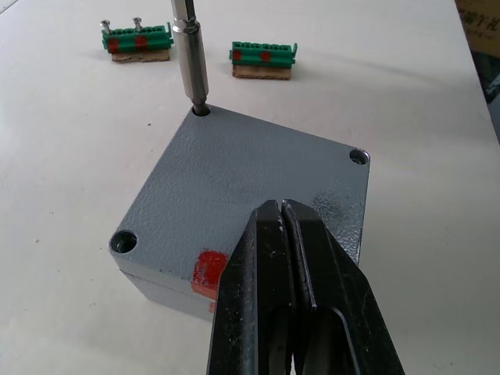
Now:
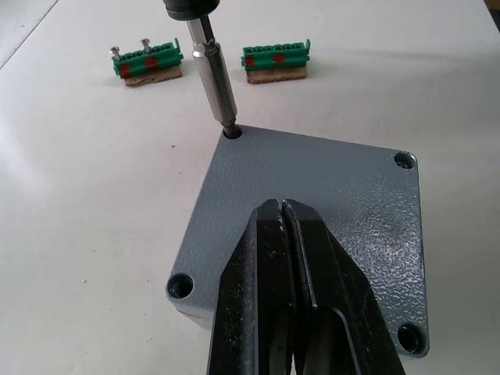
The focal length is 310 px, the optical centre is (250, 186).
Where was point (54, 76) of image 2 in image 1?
[41, 40]
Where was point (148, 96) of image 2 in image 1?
[133, 74]
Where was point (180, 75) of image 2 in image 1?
[168, 59]
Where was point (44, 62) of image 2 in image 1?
[33, 25]
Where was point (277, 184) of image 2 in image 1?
[233, 161]
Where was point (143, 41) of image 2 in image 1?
[135, 19]
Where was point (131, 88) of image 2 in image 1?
[117, 64]
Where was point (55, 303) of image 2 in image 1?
[1, 258]
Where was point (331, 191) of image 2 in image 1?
[283, 174]
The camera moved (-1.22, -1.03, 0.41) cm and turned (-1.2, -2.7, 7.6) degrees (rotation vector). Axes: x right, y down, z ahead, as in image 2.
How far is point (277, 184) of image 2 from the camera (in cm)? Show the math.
Same point in image 1: (233, 161)
Lens distortion: small
Corrected for the turn = (233, 161) rotated by (1.2, 2.7, -7.6) degrees = (244, 156)
Shift in x = 244 - 277 = -33 px
Pixels from centre = 244 - 250 = -6 px
Depth = (focal length * move right - pixels from centre * move ahead) / shift = (310 * (-1.22) - (-6) * 0.41) / (-33) = (-378.2 - (-2.46)) / (-33) = -375.74 / (-33) = 11.4 cm
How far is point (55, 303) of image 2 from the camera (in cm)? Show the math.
Same point in image 1: (1, 258)
Lens distortion: too large to triangulate
Depth ~ 15.0 cm
